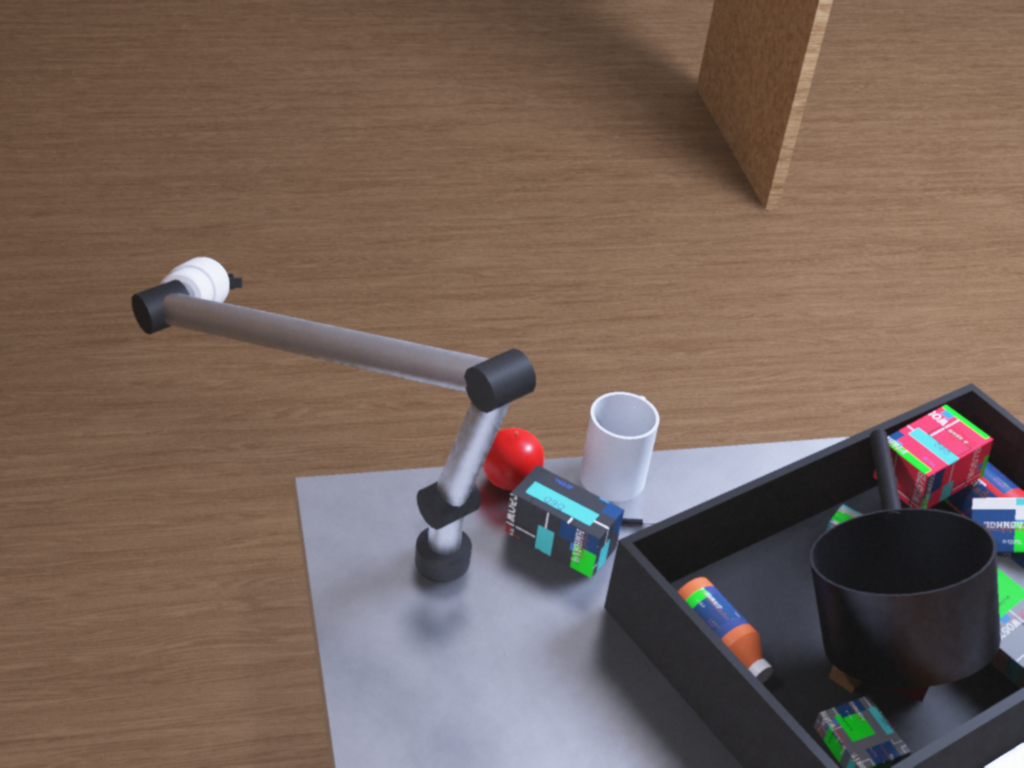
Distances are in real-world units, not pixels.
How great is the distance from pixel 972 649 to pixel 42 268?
226.6 centimetres

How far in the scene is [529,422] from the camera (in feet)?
9.818

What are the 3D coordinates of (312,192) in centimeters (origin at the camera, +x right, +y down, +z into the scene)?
(-47.1, -45.2, 352.0)

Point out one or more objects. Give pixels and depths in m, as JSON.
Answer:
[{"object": "mug", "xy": [615, 455], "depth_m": 1.886}]

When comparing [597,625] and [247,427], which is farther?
[247,427]

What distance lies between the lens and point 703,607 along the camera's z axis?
173.8 cm

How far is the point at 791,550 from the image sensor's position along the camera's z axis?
190.1 cm

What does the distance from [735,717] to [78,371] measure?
5.849 ft

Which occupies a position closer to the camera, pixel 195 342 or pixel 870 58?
pixel 195 342

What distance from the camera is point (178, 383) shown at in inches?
117.08

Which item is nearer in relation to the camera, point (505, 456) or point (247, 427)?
point (505, 456)

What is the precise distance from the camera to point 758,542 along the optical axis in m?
1.906

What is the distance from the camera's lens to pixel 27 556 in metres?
2.601

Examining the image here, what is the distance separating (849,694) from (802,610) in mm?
129

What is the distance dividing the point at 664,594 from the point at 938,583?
33.5 cm

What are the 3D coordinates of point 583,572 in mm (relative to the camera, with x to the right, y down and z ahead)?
(88, 232, 1836)

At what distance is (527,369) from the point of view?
5.124ft

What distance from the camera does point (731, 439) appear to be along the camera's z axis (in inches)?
118.72
